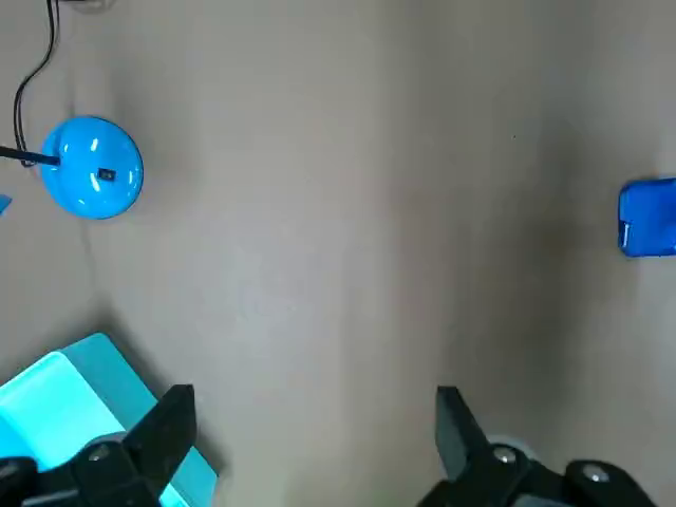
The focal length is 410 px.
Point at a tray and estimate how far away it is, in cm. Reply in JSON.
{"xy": [648, 216], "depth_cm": 56.6}
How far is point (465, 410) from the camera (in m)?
0.121
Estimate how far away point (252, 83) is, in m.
0.560
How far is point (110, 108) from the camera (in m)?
0.566
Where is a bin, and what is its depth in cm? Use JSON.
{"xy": [63, 407], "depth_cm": 63.4}
